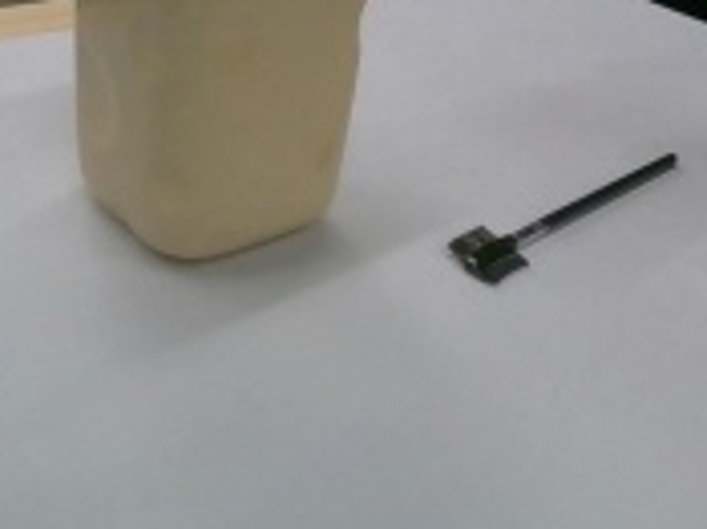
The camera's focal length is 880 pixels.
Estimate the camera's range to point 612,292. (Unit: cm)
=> Depth: 34.1 cm.
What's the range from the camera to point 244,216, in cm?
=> It's roughly 30.6 cm from the lens.
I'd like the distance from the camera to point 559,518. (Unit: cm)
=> 24.6 cm from the camera.
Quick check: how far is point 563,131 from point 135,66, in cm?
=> Approximately 25.3 cm.
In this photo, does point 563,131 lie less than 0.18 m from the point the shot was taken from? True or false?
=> False.
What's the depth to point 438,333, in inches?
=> The depth is 12.0 in.
